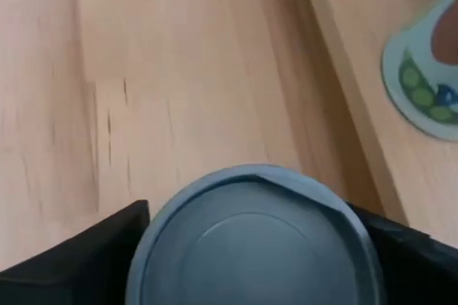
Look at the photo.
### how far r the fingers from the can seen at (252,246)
Approximately 0.030 metres

